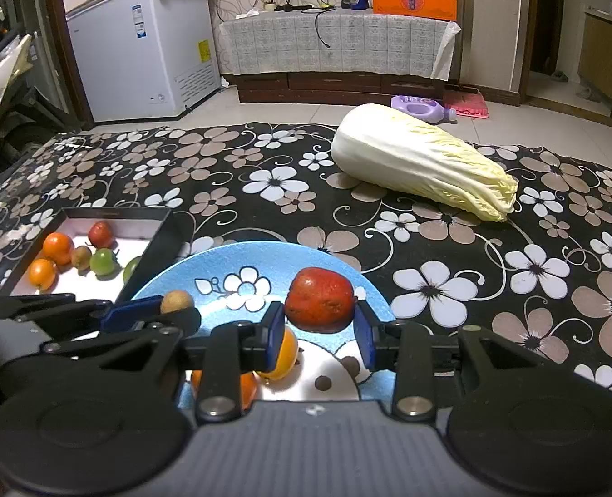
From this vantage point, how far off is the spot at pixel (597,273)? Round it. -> 24 cm
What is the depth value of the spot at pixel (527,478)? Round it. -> 3 cm
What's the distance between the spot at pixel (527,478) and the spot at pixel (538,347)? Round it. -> 23 cm
